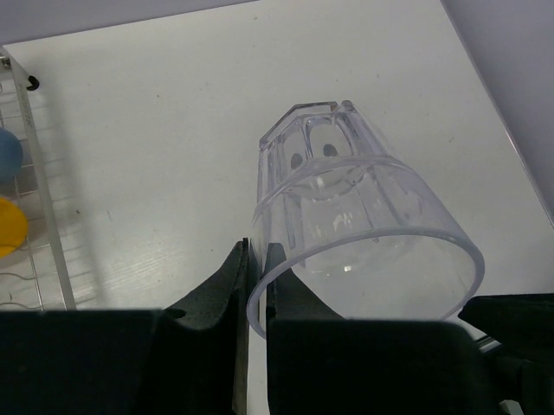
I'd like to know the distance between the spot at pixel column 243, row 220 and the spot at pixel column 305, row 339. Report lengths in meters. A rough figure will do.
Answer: 0.50 m
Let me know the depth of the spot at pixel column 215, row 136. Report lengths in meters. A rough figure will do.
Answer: 0.56 m
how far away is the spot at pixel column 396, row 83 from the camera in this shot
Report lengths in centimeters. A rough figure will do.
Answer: 64 cm
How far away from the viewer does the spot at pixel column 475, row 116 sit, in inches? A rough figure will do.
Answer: 26 in
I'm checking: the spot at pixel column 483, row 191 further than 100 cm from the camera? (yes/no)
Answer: no
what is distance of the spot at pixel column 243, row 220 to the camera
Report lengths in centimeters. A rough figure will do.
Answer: 53 cm
